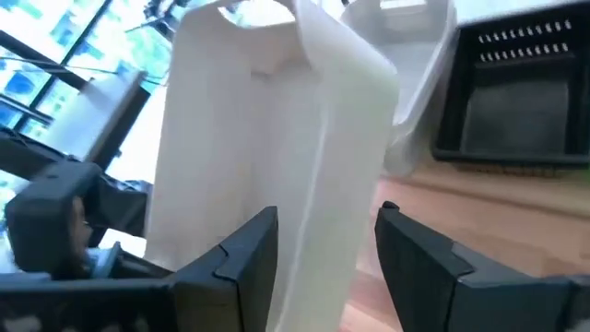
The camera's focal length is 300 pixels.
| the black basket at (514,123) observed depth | 35.1 centimetres |
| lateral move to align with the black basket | 24.4 centimetres right |
